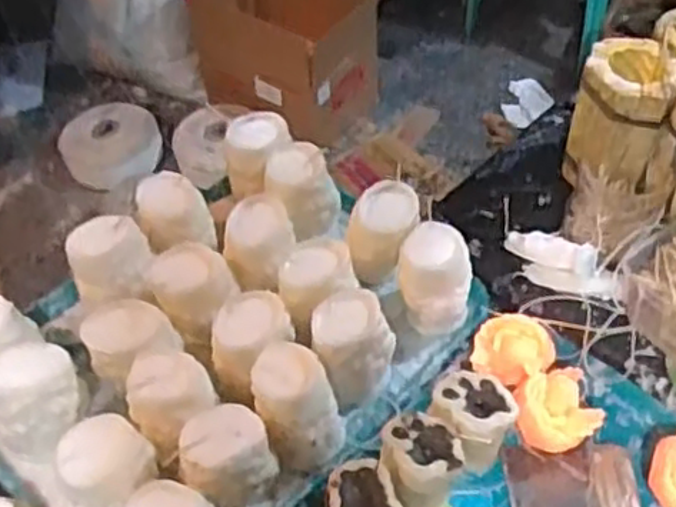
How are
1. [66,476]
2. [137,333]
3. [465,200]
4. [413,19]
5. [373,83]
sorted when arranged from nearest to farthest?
1. [66,476]
2. [137,333]
3. [465,200]
4. [373,83]
5. [413,19]

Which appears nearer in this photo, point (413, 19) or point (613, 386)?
point (613, 386)

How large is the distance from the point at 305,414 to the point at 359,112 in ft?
4.610

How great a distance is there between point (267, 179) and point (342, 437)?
0.900 feet

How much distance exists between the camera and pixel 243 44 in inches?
79.77

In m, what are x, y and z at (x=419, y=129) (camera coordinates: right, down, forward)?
(0.197, -0.299, 2.061)

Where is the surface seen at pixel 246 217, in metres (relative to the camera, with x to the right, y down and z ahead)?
(-0.084, -0.033, 0.818)

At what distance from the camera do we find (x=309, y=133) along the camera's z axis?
1.989m

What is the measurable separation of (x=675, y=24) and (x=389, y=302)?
404 millimetres

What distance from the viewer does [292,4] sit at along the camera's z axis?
202.6cm

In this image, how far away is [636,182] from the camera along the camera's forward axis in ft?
2.739

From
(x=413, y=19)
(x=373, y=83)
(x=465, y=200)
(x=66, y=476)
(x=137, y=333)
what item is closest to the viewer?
(x=66, y=476)

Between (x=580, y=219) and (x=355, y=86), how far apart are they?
1.255 meters

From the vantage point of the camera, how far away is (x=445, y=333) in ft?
2.688

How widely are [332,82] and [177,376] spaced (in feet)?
4.202

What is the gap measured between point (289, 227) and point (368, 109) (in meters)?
1.258

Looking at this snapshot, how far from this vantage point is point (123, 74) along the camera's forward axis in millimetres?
2196

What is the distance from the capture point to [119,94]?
7.382ft

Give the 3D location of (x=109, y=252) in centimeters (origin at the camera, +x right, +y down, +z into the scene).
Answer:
(-21.1, -0.1, 82.9)

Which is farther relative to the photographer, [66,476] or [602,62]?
[602,62]

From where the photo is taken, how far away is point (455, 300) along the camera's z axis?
799 mm

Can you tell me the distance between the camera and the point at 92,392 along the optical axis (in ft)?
2.710
